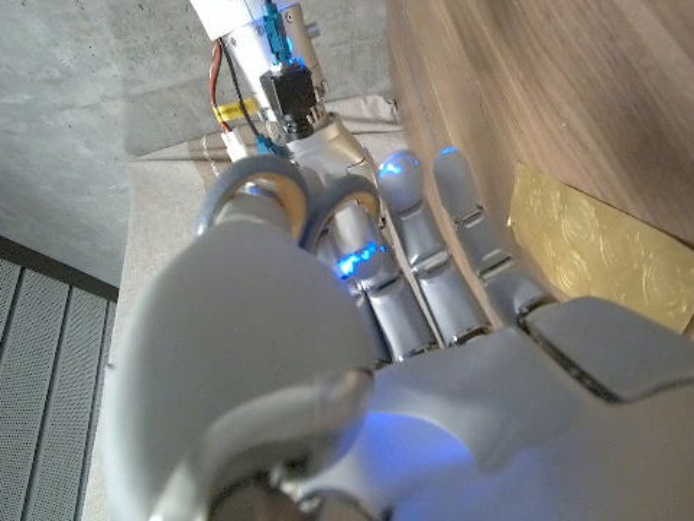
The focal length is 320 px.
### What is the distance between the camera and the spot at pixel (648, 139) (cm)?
Its depth is about 15.5 centimeters.

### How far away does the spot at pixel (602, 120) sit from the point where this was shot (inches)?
I'd say 7.2 inches.

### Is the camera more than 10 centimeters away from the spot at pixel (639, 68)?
yes

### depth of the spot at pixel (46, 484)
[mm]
The camera is 1256 millimeters from the spot at pixel (46, 484).

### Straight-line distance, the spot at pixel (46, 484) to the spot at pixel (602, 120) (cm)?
approx 182.3 centimeters

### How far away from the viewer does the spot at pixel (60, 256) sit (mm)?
Depth: 1515 millimeters.

